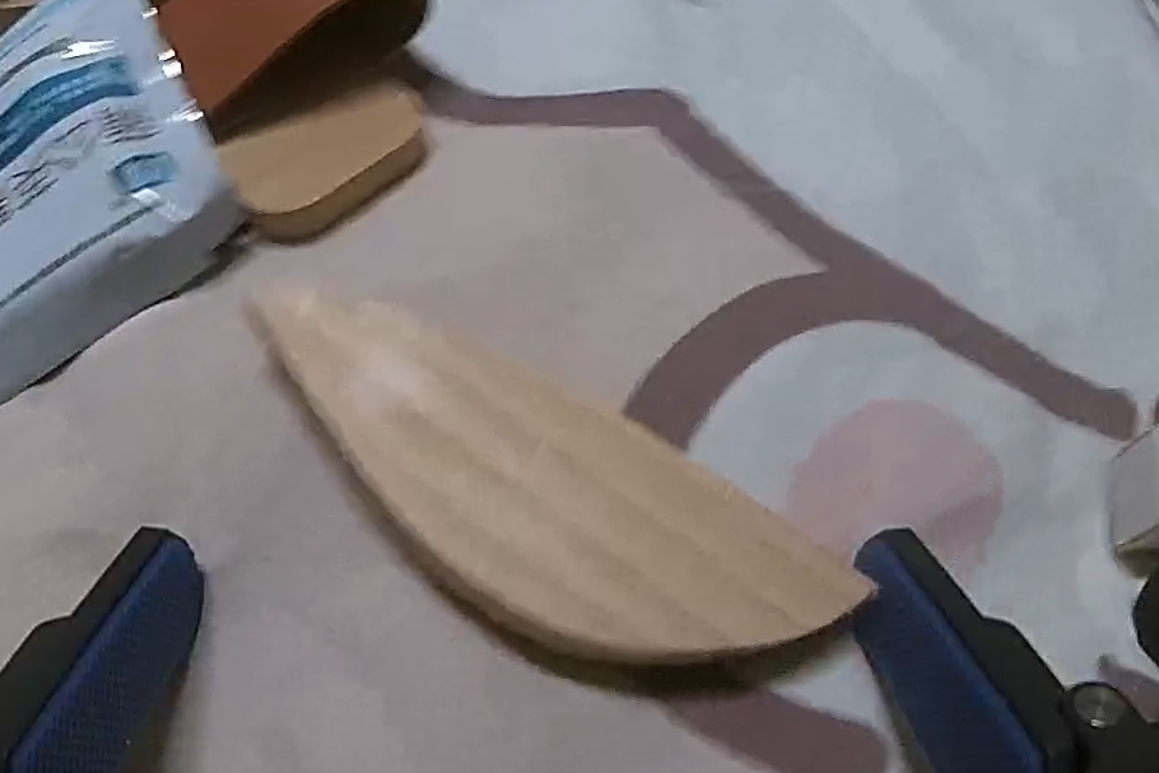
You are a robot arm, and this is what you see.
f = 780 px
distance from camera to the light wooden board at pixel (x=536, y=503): 9.9 cm
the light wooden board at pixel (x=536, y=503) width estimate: 3.2 cm
